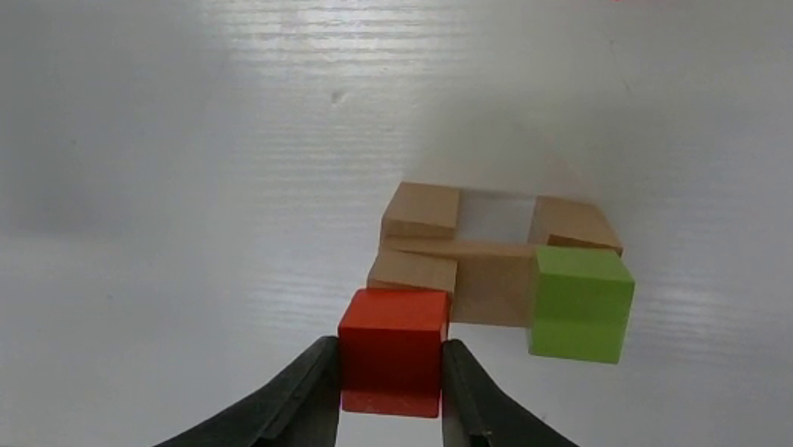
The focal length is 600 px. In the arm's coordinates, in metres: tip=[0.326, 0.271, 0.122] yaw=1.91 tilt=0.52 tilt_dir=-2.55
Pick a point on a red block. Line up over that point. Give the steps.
Red block: at (391, 329)
Where the gripper would land: (389, 352)
Offset right in the picture ≈ 0.001 m
Offset up in the picture ≈ 0.009 m
Picture right, in the arm's axes = (cos(yaw), sin(yaw)) = (cos(1.91), sin(1.91)) = (-0.333, 0.943)
Picture up, in the arm's axes = (-sin(yaw), cos(yaw)) = (-0.943, -0.333)
Move = offset right × picture right + offset up × picture up = 0.001 × (-0.333, 0.943) + 0.009 × (-0.943, -0.333) = (-0.009, -0.002) m
Target = tip + move = (0.326, 0.271) + (-0.009, -0.002) = (0.317, 0.269) m
Length of the move = √((-0.009)² + (-0.002)²) = 0.009 m
Lined up already (within 0.02 m)? 0.009 < 0.02, so yes
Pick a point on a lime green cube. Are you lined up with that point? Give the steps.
Lime green cube: at (586, 287)
Where the gripper would land: (389, 352)
Offset right in the picture ≈ 0.049 m
Offset up in the picture ≈ 0.012 m
Picture right, in the arm's axes = (cos(yaw), sin(yaw)) = (cos(1.91), sin(1.91)) = (-0.333, 0.943)
Picture up, in the arm's axes = (-sin(yaw), cos(yaw)) = (-0.943, -0.333)
Move = offset right × picture right + offset up × picture up = 0.049 × (-0.333, 0.943) + 0.012 × (-0.943, -0.333) = (-0.028, 0.042) m
Target = tip + move = (0.326, 0.271) + (-0.028, 0.042) = (0.298, 0.313) m
Length of the move = √((-0.028)² + 0.042²) = 0.050 m
Lined up (within 0.02 m)? 0.050 ≥ 0.02, so no
